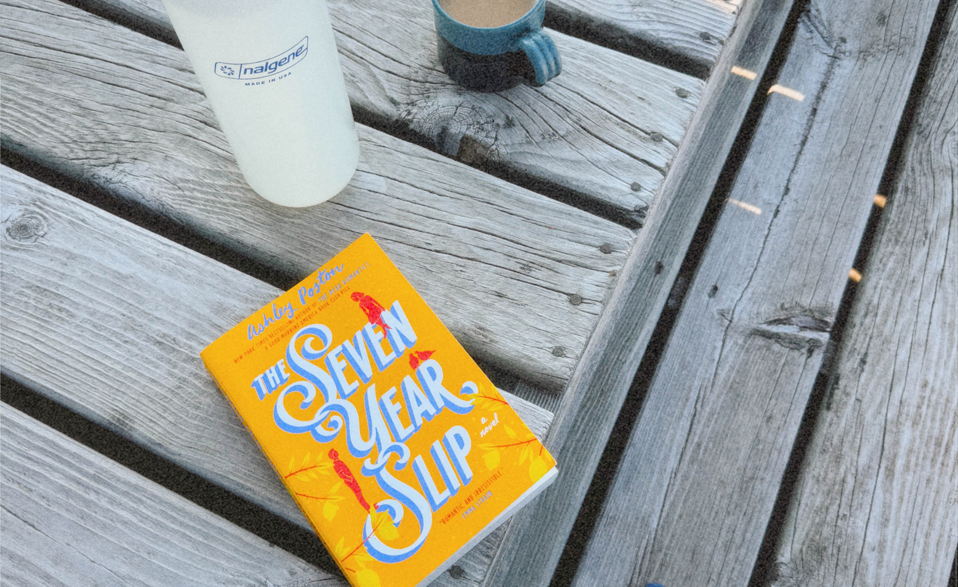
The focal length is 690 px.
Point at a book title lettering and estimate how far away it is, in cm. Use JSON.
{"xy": [379, 417], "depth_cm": 46.9}
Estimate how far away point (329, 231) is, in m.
0.55
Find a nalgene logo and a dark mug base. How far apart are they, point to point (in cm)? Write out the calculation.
Nalgene logo: at (264, 63), depth ≈ 40.5 cm
Dark mug base: at (485, 68), depth ≈ 55.3 cm
Offset across the image ≈ 13.8 cm
Depth offset = 55.3 - 40.5 = 14.8 cm
Straight-line distance = √(offset across the image² + depth offset²) = √(13.8² + 14.8²) = 20.2 cm
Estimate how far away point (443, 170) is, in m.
0.57
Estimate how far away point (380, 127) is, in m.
0.61
